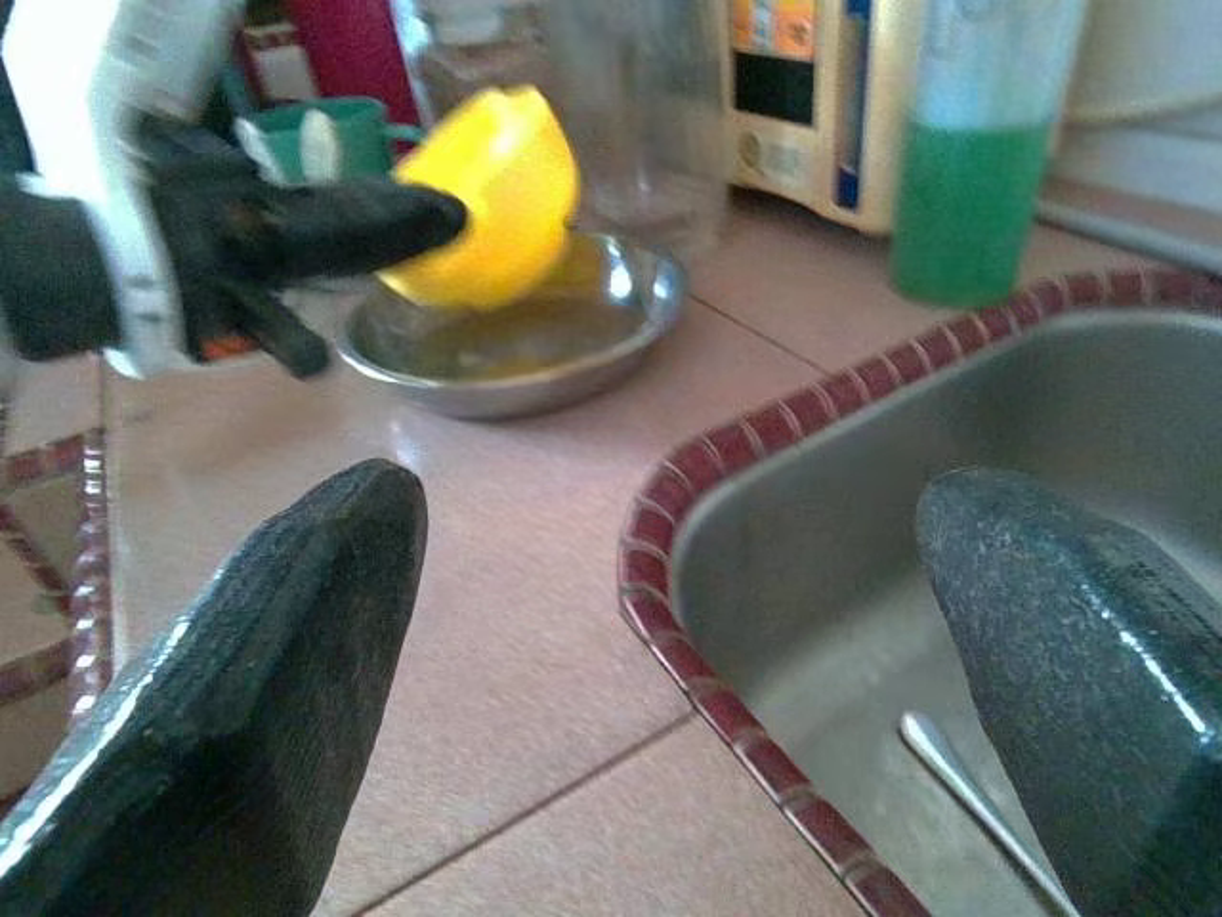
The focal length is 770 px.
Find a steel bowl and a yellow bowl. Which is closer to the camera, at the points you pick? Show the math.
Steel bowl: at (537, 354), depth ~ 36.5 cm
Yellow bowl: at (499, 153), depth ~ 30.8 cm
Depths: 30.8 < 36.5
Closer to the camera: yellow bowl
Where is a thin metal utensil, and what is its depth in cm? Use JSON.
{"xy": [923, 736], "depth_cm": 35.4}
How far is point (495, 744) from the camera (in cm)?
20.2
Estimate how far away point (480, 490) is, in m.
0.29
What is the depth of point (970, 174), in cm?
32.1
